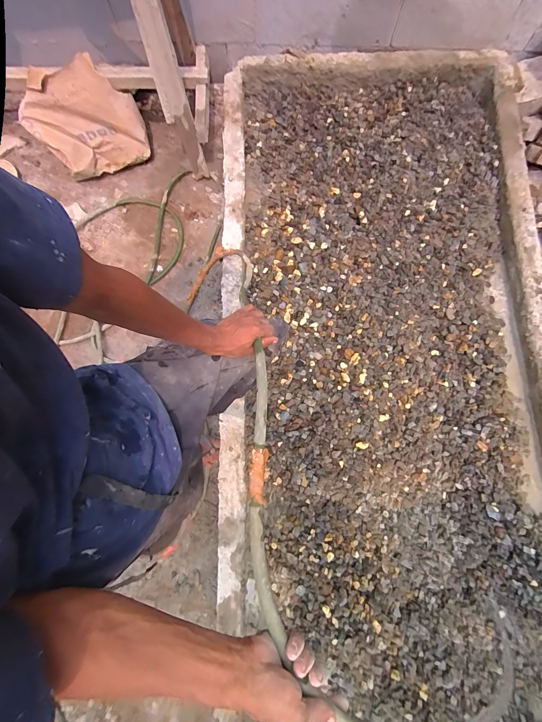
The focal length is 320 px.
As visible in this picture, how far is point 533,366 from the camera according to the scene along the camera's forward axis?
1.06 meters

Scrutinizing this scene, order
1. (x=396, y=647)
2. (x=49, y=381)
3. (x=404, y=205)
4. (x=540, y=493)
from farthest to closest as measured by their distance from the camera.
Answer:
(x=404, y=205) > (x=540, y=493) > (x=396, y=647) > (x=49, y=381)

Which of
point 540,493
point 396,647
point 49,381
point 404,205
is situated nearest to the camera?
point 49,381

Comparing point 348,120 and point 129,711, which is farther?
point 348,120

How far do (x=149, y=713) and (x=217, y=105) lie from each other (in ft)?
7.90

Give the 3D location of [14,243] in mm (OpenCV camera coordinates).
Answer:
(-210, -96, 260)

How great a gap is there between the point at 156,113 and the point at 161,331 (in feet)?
5.12

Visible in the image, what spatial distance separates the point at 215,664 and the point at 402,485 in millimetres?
858

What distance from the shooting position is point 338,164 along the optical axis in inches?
49.66

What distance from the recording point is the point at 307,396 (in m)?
1.08

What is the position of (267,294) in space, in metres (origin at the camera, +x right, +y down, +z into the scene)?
(-0.013, -0.240, 1.152)

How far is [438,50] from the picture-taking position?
1275mm

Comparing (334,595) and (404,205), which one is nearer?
(334,595)

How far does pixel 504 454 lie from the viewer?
1.03 meters

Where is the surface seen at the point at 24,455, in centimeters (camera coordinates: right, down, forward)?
(-22.2, 8.5, 28.4)

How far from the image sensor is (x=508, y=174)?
3.912 ft

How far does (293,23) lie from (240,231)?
873 mm

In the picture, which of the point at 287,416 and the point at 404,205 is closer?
the point at 287,416

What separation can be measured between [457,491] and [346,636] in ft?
1.79

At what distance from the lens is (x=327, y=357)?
1136mm

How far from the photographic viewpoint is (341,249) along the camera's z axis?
3.968 feet

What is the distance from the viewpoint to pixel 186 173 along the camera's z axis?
55.63 inches

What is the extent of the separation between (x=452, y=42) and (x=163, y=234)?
1443mm
